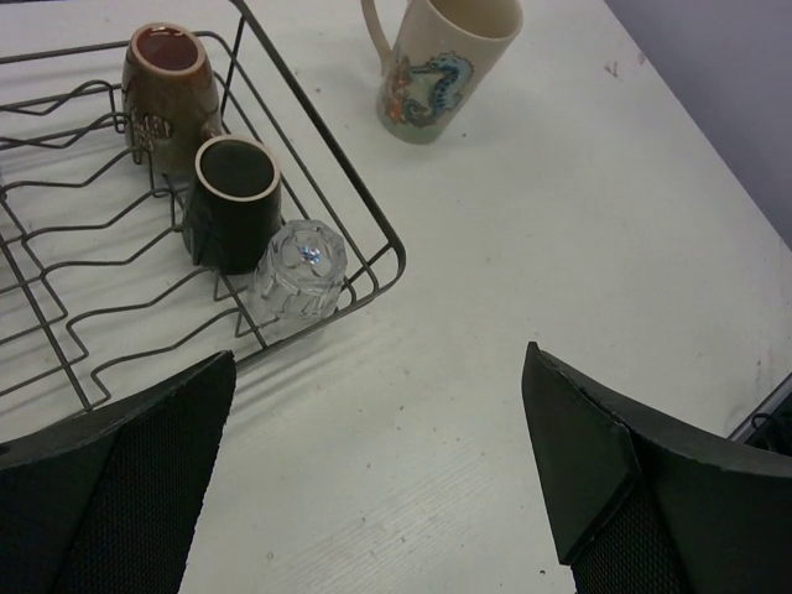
From the gripper's fingertips, what is the position of the cream printed ceramic mug, in meters? Axes: x right, y down, z forward.
(0.045, -0.223, 0.220)
Assuming camera axes x right, y down, z forward, what's the position vector of the brown cup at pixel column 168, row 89 with respect to the gripper fingertips, in meters?
(-0.135, -0.153, 0.143)
